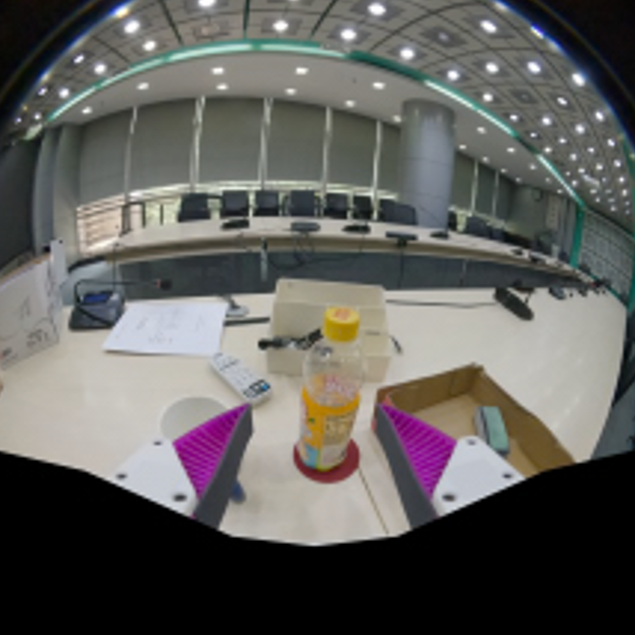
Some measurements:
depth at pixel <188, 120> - 10.8 feet
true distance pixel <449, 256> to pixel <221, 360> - 7.2 feet
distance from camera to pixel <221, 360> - 1.4 feet
